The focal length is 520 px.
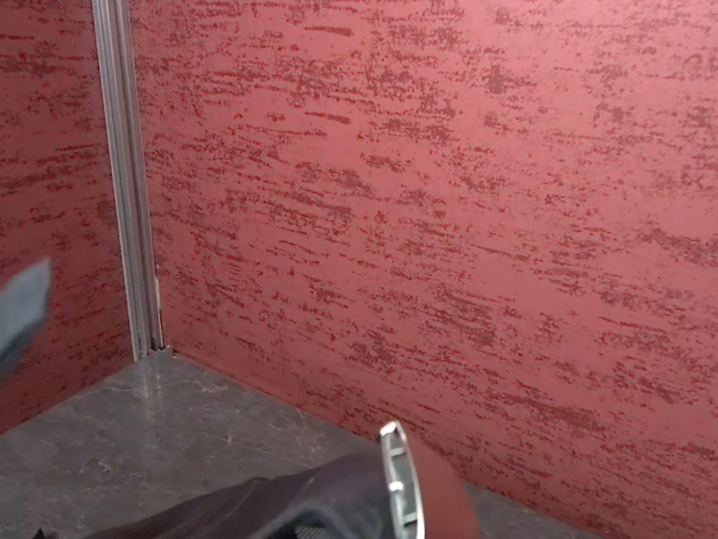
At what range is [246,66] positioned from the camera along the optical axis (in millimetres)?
649

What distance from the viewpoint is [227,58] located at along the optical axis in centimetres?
66.4

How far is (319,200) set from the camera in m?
0.645

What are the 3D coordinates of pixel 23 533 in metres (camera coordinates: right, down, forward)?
(-0.336, 0.248, 0.565)

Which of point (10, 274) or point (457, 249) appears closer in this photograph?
point (457, 249)

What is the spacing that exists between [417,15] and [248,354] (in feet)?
1.688

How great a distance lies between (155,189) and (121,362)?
0.284 metres

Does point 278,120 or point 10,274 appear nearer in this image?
point 278,120

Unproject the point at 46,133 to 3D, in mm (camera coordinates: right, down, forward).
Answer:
(-410, -170, 724)

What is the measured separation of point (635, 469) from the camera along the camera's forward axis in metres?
0.514

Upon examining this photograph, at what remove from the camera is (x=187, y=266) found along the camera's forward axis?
2.726ft

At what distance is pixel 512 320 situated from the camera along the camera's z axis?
54.3 cm

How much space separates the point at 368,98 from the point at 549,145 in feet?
0.667

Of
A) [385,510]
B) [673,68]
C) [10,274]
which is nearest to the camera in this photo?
[385,510]

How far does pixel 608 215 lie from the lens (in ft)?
1.504

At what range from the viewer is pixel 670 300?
1.472 feet

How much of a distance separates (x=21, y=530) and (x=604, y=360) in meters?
0.611
